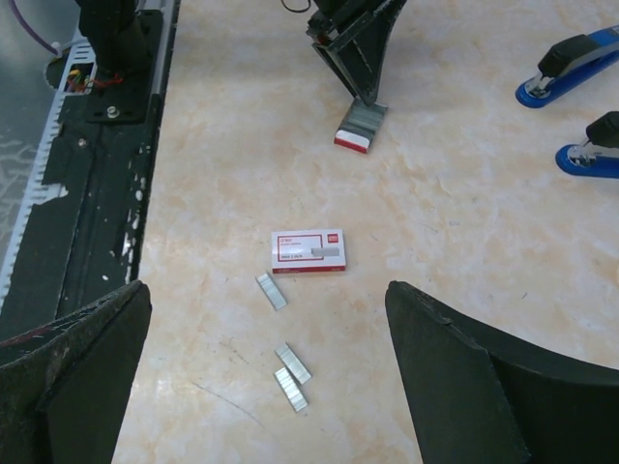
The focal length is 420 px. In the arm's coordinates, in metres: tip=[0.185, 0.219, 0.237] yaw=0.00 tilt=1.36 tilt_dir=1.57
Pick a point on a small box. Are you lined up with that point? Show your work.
Small box: at (307, 250)
Spot straight below the gripper: (276, 388)
Error right in the picture ≈ 0.029 m
Error up in the picture ≈ 0.121 m
Picture right, in the arm's axes = (cos(yaw), sin(yaw)) = (cos(0.00), sin(0.00)) = (1.000, 0.000)
Picture up, in the arm's axes = (-sin(yaw), cos(yaw)) = (0.000, 1.000)
Move = error right × picture right + error up × picture up = 0.029 × (1.000, 0.000) + 0.121 × (0.000, 1.000) = (0.029, 0.121) m
New position = tip + move = (0.185, 0.219) + (0.029, 0.121) = (0.214, 0.340) m
Distance to move = √(0.029² + 0.121²) = 0.124 m
Lined up (within 0.02 m)? 0.124 ≥ 0.02, so no
